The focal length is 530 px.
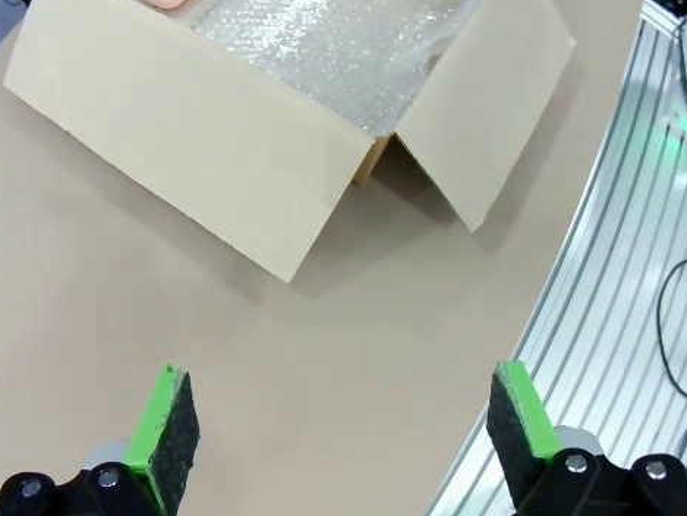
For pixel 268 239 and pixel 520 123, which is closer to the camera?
pixel 268 239

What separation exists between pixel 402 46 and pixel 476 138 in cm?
14.6

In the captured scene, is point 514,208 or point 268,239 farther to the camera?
point 514,208

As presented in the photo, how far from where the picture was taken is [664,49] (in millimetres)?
725

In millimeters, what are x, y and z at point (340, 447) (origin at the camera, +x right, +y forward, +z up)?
(-1, 415, -154)

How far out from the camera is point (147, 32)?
36.9cm

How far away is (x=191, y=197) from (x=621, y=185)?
1.855 ft

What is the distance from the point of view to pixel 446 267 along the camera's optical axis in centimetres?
45.3

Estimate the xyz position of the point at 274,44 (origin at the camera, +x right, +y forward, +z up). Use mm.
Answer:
(-64, 470, 200)

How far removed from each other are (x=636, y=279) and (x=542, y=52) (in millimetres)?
353

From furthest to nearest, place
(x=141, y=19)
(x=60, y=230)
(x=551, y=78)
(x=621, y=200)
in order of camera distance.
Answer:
(x=621, y=200), (x=551, y=78), (x=60, y=230), (x=141, y=19)

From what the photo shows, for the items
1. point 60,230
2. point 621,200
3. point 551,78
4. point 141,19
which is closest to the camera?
point 141,19

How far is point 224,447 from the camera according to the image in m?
0.404

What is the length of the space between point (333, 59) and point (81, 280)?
0.994 feet

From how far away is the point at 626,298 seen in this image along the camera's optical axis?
623 mm

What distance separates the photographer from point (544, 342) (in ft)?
1.967

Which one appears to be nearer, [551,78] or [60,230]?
[60,230]

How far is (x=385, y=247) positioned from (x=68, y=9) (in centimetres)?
34.6

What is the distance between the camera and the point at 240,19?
0.472 meters

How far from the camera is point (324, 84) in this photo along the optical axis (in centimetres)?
46.8

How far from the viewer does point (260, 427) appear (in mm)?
411

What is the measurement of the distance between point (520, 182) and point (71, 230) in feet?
1.345

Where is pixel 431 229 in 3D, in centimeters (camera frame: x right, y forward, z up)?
(7.6, 45.8, 2.4)
